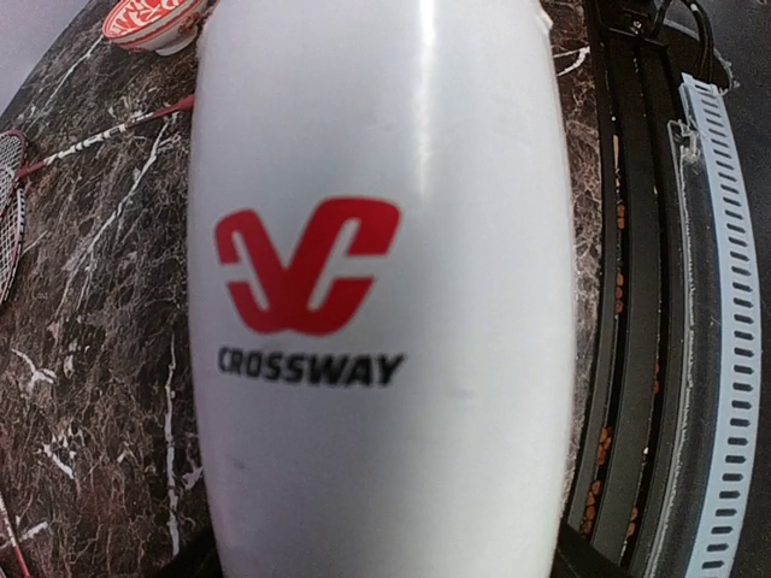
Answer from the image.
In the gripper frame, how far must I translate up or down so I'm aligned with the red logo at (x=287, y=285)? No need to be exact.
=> Approximately 69 mm up.
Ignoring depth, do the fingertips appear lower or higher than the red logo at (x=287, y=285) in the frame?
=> In the frame, the fingertips appear lower than the red logo at (x=287, y=285).
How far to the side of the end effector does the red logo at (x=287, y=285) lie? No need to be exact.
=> For the red logo at (x=287, y=285): 12 mm to the left.
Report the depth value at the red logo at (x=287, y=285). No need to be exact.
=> It's 46 mm away.
